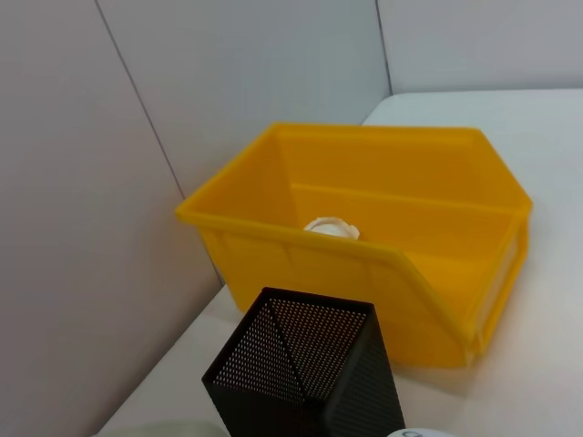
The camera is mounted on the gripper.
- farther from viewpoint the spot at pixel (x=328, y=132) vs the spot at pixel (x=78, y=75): The spot at pixel (x=328, y=132)
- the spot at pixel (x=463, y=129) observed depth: 399 mm
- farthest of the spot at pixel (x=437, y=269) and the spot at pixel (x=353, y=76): The spot at pixel (x=353, y=76)
